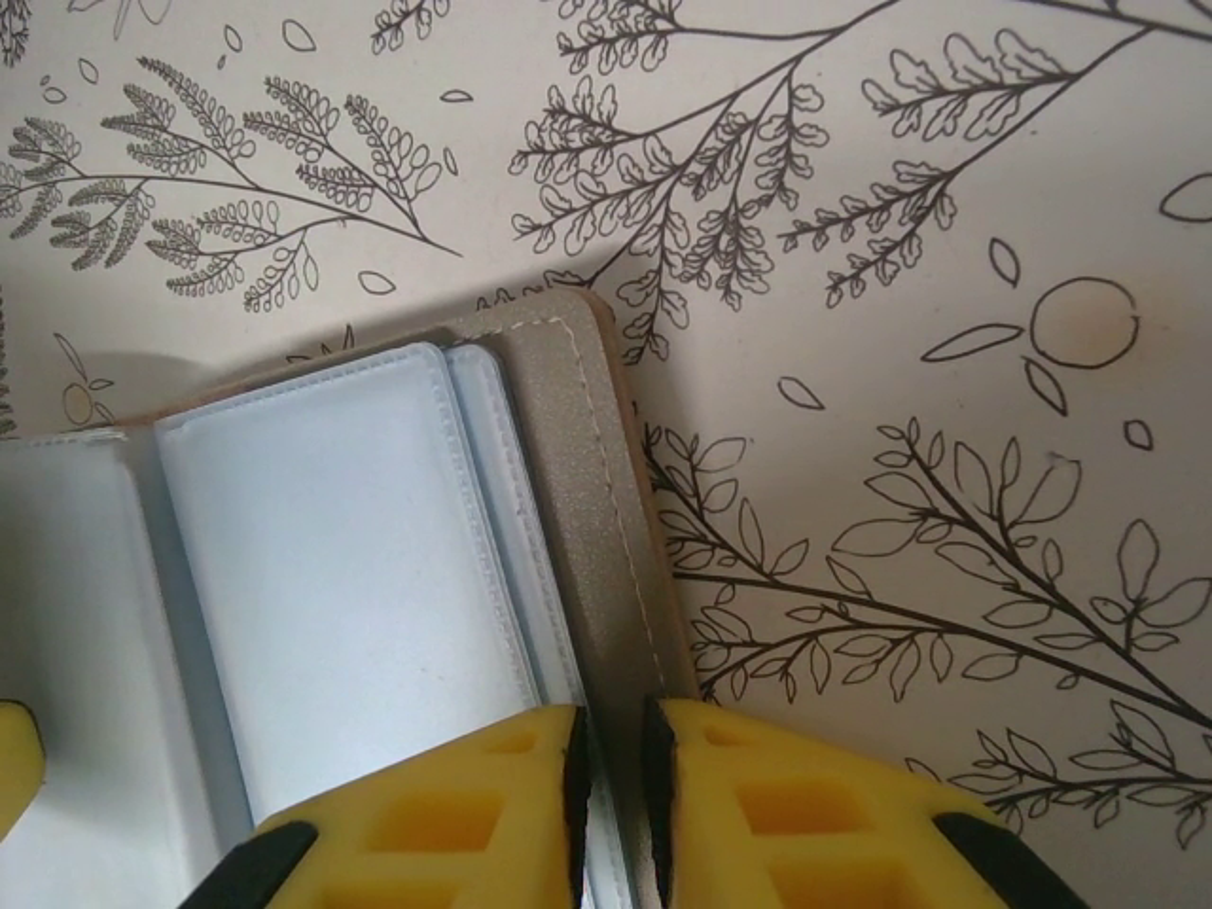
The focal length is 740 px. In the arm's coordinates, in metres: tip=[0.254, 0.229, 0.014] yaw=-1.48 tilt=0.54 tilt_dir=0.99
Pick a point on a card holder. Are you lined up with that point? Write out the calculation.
Card holder: pixel (360, 569)
Where the gripper would land: (621, 735)
Gap right in the picture ≈ -0.034 m
Gap up in the picture ≈ 0.020 m
Picture right, in the arm's axes = (cos(yaw), sin(yaw)) = (cos(-1.48), sin(-1.48)) = (0.091, -0.996)
Picture up, in the arm's axes = (-sin(yaw), cos(yaw)) = (0.996, 0.091)
Move = gap right * picture right + gap up * picture up = -0.034 * (0.091, -0.996) + 0.020 * (0.996, 0.091) = (0.017, 0.036) m
Target = tip + move = (0.254, 0.229) + (0.017, 0.036) = (0.271, 0.265) m
Length of the move = sqrt(0.017^2 + 0.036^2) = 0.040 m
Lined up (within 0.02 m)? 0.040 >= 0.02, so no
